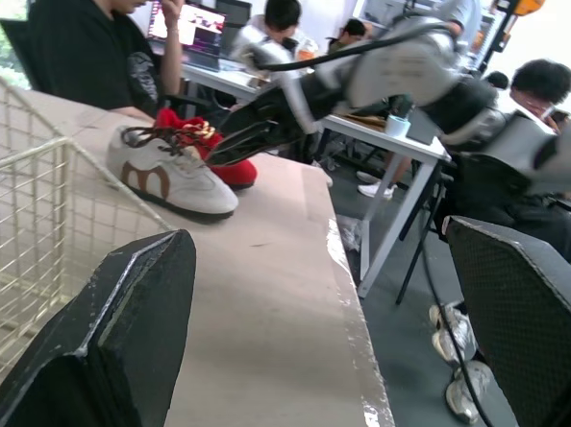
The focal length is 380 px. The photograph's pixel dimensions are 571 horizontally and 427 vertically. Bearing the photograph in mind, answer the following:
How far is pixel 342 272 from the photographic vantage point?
409mm

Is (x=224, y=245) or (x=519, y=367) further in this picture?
(x=224, y=245)

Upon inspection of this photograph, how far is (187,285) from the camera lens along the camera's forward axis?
0.093 meters

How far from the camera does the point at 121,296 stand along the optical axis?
6.3 cm

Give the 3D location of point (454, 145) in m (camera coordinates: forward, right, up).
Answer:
(0.366, 0.163, 0.066)

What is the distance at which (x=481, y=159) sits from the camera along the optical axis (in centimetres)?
35.9

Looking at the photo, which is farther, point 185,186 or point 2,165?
point 185,186

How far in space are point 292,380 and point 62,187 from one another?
19.6 centimetres

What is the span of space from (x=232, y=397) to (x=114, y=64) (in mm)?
897

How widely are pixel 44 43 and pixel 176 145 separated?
2.142ft

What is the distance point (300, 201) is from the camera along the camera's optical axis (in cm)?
54.7

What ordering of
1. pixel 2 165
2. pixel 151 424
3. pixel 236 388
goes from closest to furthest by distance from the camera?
pixel 151 424 < pixel 2 165 < pixel 236 388

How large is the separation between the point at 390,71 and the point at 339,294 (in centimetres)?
21.2

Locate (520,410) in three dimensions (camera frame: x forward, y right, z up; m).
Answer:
(0.072, 0.045, -0.038)

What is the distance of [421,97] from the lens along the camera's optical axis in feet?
1.112

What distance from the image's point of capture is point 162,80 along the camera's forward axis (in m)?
1.105

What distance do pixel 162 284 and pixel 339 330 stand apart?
0.281 m

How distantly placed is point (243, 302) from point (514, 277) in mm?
276

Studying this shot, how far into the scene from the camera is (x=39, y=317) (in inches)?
9.76

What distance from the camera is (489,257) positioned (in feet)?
0.266

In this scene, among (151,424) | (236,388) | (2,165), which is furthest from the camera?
(236,388)

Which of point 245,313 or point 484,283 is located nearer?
point 484,283

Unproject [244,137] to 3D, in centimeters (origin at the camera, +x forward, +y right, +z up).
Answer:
(38.9, -4.2, 7.8)
